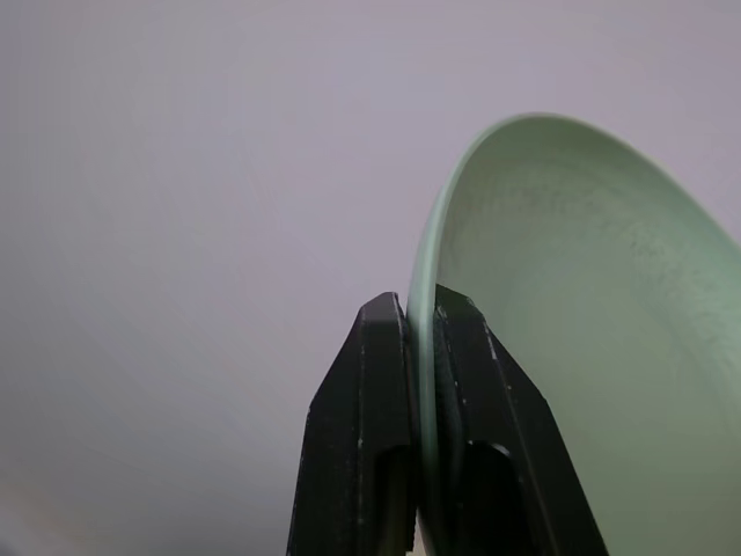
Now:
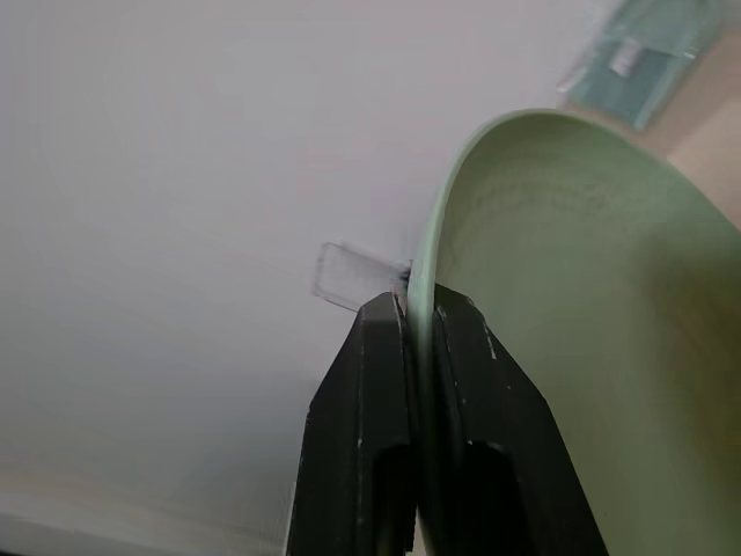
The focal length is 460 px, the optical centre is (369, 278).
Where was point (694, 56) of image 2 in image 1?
out of view
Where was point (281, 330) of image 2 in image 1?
hidden
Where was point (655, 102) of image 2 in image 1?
out of view
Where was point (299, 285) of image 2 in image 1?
hidden
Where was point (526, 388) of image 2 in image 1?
on the gripper
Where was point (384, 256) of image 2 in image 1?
hidden
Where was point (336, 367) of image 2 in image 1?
on the gripper
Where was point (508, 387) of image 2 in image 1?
on the gripper
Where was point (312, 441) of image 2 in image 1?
on the gripper
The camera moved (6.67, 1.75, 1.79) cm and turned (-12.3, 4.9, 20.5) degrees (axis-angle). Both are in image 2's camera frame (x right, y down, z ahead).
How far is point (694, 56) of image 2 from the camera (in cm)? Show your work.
Same point in image 1: out of view, so can't triangulate
Estimated depth ≈ 37.8 cm
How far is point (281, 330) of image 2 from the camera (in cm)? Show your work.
Same point in image 1: hidden, so can't triangulate
Estimated depth ≈ 86.9 cm
